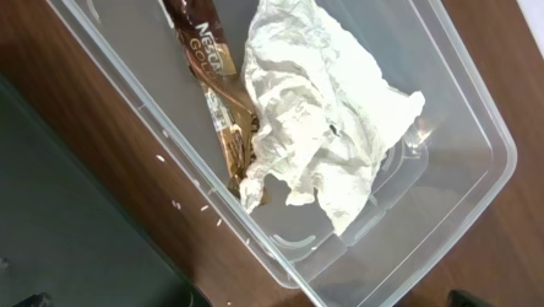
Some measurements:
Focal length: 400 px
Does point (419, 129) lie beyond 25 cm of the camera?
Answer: Yes.
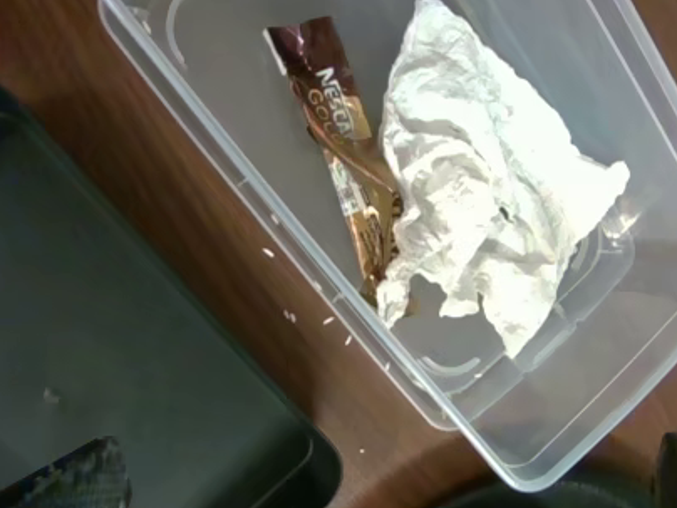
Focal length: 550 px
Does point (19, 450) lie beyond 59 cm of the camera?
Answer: No.
